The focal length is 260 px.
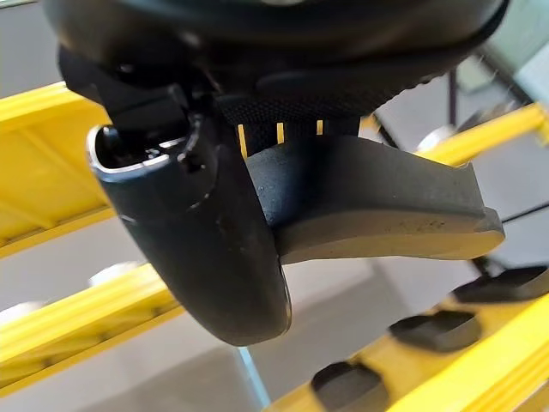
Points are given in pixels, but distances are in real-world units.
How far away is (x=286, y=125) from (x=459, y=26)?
5.5 cm

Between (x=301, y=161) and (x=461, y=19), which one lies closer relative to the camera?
(x=461, y=19)

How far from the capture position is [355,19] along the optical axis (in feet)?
0.146

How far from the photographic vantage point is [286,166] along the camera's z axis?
0.289 ft

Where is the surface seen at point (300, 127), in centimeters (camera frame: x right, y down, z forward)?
(0.9, -3.0, 9.2)

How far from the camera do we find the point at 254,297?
0.243 ft

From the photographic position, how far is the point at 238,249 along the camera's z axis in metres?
0.064

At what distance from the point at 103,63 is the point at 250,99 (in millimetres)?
29

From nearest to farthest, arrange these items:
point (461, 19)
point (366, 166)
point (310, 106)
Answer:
point (461, 19), point (310, 106), point (366, 166)

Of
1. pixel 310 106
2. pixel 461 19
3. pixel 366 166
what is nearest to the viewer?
pixel 461 19

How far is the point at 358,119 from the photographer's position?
0.321ft

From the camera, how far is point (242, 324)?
79 mm

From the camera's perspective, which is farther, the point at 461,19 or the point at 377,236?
the point at 377,236

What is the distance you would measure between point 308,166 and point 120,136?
55 mm

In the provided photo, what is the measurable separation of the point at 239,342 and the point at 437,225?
8.9 cm

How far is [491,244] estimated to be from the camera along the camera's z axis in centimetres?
13.8

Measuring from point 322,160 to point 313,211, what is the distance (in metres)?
0.020

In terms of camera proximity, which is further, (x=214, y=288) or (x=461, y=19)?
(x=214, y=288)

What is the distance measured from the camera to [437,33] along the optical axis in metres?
0.047

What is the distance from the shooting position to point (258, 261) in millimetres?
69

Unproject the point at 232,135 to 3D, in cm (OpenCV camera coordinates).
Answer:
(-1.0, -1.8, 6.2)

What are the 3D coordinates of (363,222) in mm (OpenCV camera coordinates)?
(30, 4, 89)
